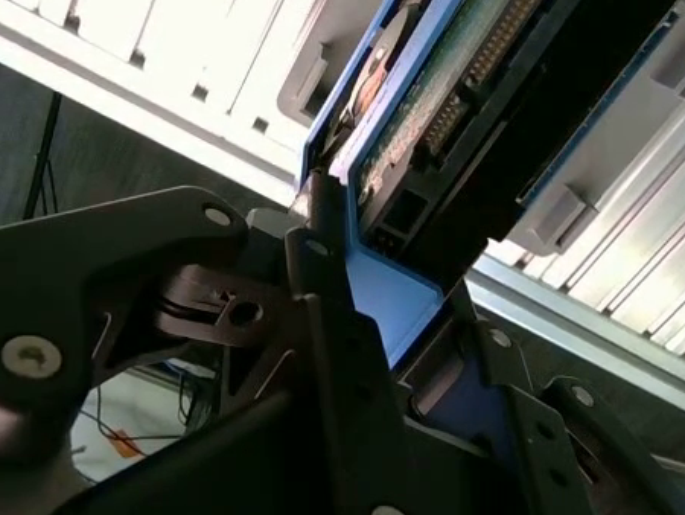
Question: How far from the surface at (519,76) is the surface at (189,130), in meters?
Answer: Looks like 0.288 meters.

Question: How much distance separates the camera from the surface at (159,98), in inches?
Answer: The surface at (159,98) sits about 14.2 inches away.

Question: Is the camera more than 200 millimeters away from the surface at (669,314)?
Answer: yep

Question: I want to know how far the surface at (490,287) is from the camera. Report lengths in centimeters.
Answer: 41.9 centimeters or so.

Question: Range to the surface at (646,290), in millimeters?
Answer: About 422 millimeters.

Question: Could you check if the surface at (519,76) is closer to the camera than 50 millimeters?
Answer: nope

